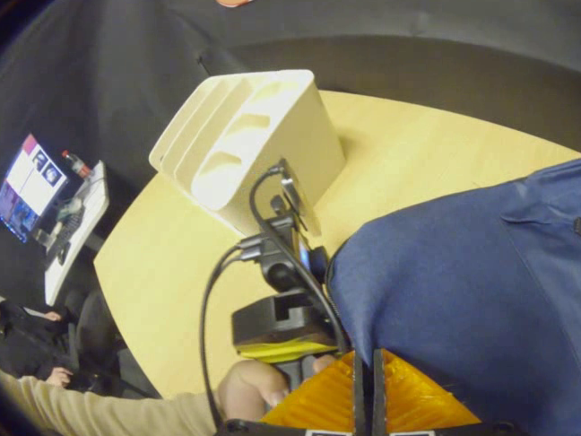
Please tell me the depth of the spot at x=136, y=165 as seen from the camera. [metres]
about 1.105 m
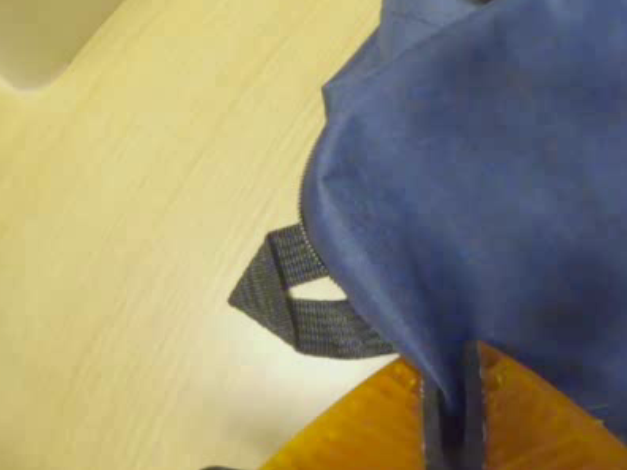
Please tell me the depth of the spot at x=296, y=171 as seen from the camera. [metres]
about 0.223 m
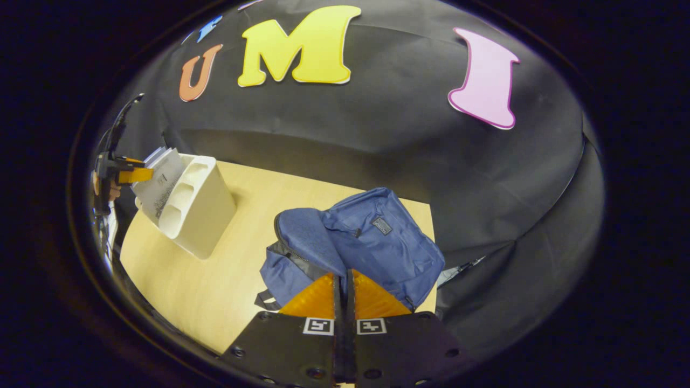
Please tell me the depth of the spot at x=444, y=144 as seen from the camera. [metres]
about 0.307 m
